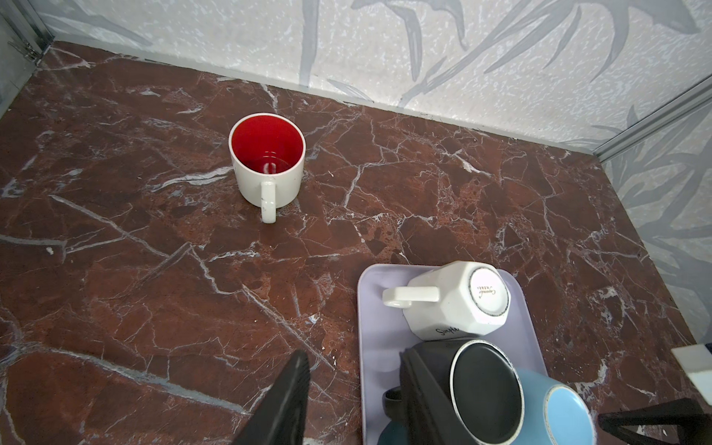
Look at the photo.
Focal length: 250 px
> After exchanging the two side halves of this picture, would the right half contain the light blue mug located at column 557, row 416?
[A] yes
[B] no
B
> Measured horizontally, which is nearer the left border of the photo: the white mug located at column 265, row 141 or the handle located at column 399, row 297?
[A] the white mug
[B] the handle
A
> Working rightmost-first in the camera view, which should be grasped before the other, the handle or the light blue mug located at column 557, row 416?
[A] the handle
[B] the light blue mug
B
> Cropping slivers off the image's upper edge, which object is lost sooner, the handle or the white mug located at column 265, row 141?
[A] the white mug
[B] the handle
A
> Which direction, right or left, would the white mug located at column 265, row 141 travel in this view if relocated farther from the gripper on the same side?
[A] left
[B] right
A
